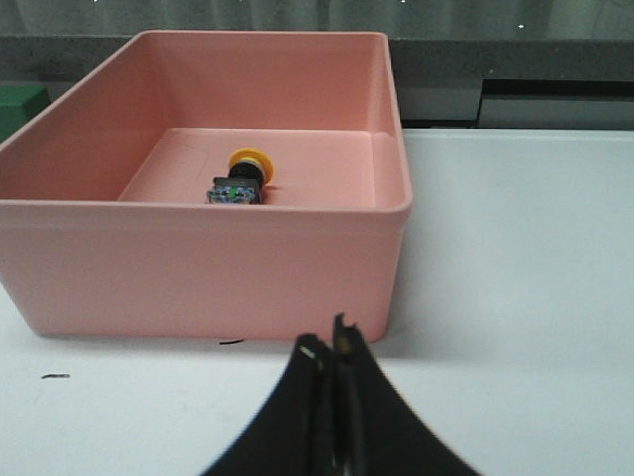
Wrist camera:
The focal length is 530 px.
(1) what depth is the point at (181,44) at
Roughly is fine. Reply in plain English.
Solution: I'd estimate 527 mm.
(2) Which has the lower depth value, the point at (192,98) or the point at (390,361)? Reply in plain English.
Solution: It looks like the point at (390,361) is nearer.
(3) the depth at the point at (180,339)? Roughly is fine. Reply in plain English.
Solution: It's roughly 333 mm from the lens.
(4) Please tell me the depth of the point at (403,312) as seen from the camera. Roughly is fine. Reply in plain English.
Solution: Roughly 350 mm from the viewpoint.
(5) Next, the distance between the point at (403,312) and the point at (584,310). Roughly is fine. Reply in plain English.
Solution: 118 mm
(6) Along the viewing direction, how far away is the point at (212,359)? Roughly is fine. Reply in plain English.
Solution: Depth: 319 mm.
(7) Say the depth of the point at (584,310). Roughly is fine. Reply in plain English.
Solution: It's roughly 351 mm from the lens.
